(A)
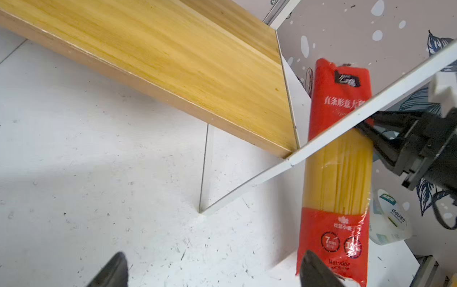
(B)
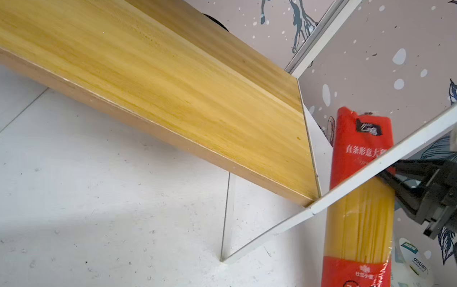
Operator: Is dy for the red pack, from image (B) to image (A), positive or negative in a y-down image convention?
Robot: negative
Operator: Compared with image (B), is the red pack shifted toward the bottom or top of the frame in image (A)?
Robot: top
